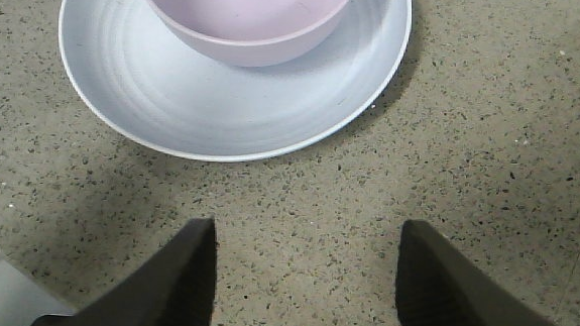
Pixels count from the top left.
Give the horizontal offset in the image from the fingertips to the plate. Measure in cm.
7.4 to the left
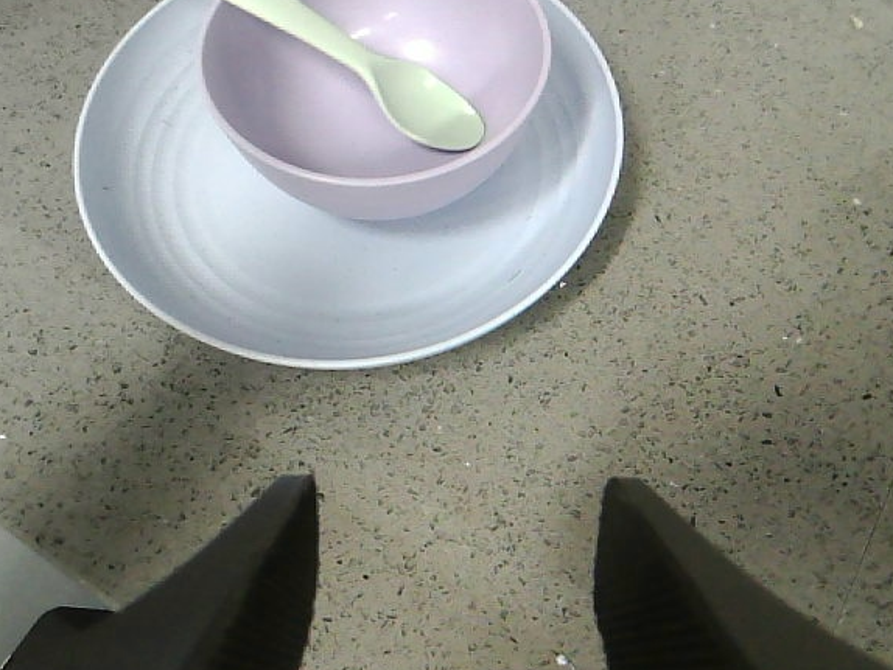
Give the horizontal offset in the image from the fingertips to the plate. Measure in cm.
7.4 to the left
